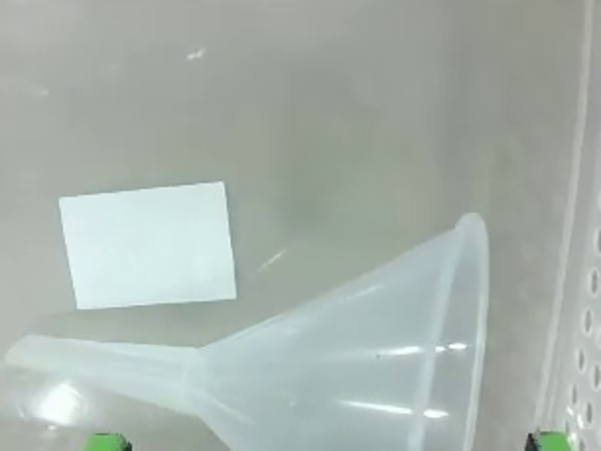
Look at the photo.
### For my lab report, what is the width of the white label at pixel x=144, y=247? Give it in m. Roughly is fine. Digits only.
0.04

